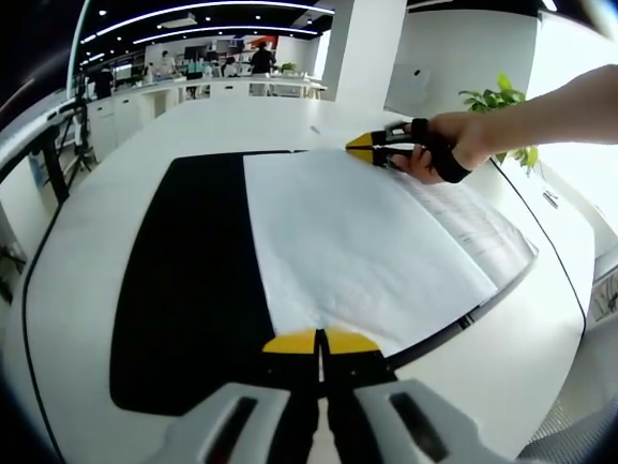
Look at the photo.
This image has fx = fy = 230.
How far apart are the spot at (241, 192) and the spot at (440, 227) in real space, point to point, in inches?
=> 9 inches
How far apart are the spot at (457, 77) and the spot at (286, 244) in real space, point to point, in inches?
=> 125 inches
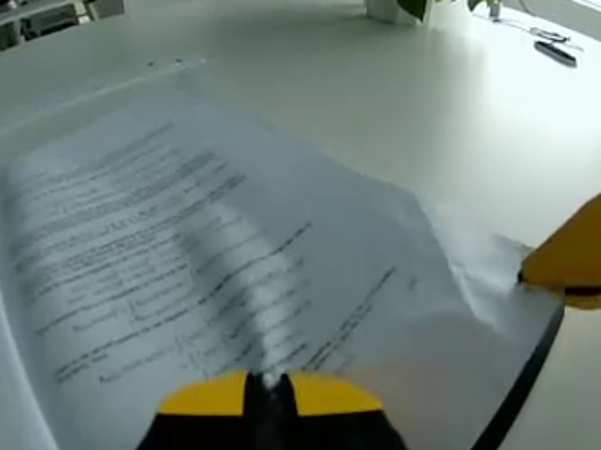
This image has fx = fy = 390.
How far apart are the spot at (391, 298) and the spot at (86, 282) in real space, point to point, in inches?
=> 5 inches
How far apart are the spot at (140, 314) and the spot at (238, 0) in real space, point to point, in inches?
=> 36 inches
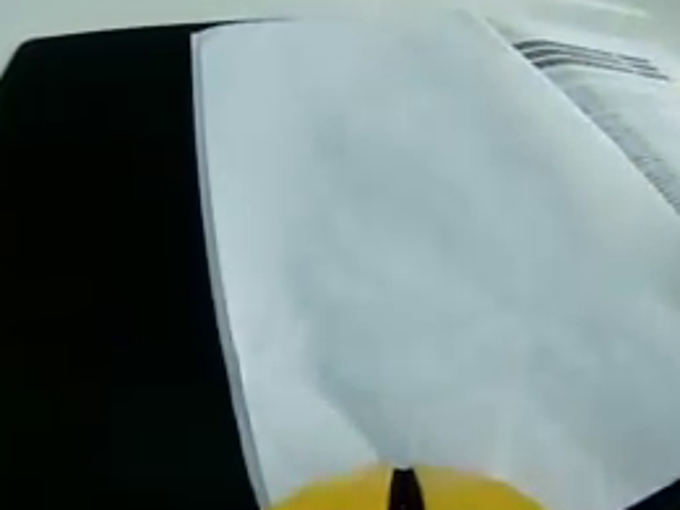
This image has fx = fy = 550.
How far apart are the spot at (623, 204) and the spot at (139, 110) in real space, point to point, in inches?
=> 9 inches
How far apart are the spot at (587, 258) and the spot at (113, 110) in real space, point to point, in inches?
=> 8 inches
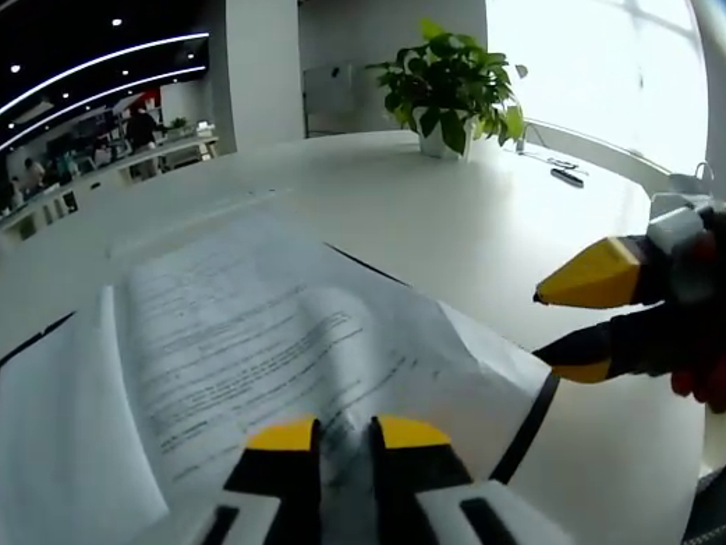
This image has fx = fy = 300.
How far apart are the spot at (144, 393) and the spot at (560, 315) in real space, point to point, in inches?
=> 11 inches
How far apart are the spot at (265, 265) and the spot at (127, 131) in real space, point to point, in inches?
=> 182 inches
